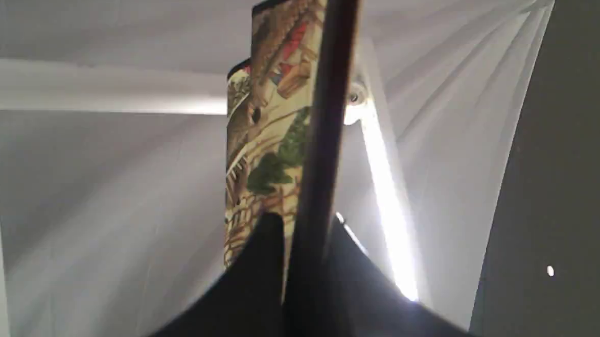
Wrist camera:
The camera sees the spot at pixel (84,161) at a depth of 1.12 m.
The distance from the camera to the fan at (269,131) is 0.15 m.
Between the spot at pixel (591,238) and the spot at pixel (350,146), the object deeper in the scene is the spot at pixel (591,238).
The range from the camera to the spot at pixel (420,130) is 1.30 m.
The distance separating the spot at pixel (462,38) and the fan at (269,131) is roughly 1.19 m.
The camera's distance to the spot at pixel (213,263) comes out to 1.29 m.
